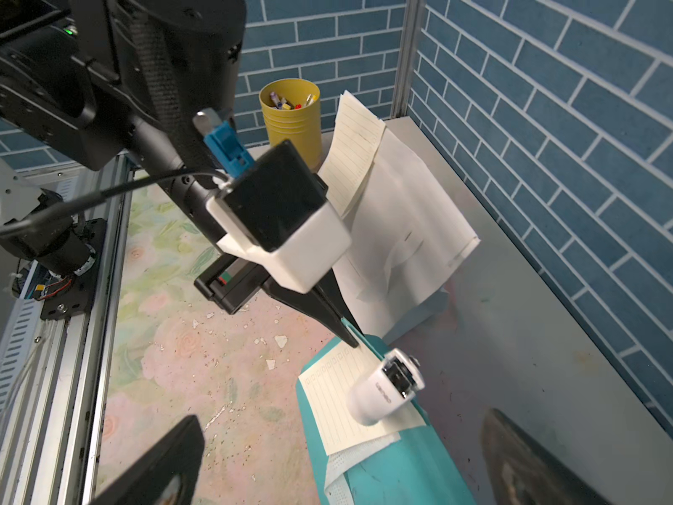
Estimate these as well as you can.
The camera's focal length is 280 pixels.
[INFO] the spot at column 117, row 100 camera range: 16.3 centimetres
[INFO] far object the spot at column 90, row 90 vs the spot at column 606, row 90: the spot at column 606, row 90
[INFO] the spot at column 263, row 403 distance to camera: 38.8 centimetres
[INFO] camera range to the spot at column 38, row 395: 38.8 centimetres
[INFO] distance the spot at column 505, row 238 to the spot at column 38, row 395: 81.1 centimetres
[INFO] the spot at column 117, row 100–the spot at column 90, row 90 distance: 1.2 centimetres
[INFO] 3D dist the spot at column 14, row 326 to the spot at column 606, row 90: 91.7 centimetres
